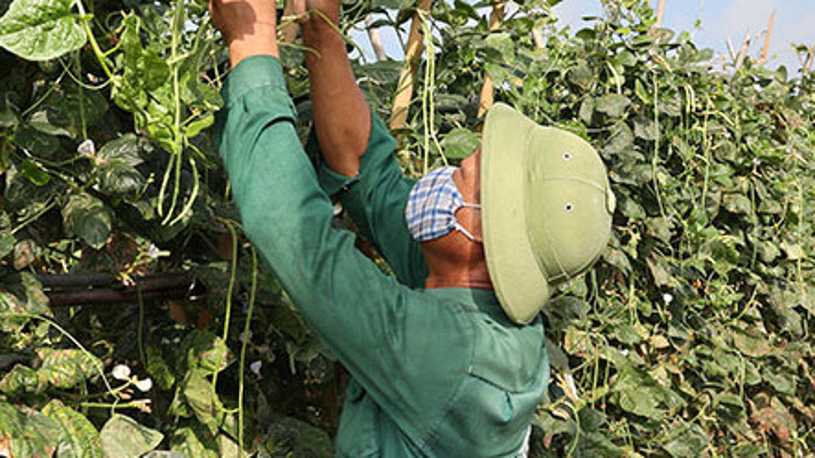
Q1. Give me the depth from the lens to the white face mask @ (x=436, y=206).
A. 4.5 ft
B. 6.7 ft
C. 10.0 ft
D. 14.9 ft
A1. B

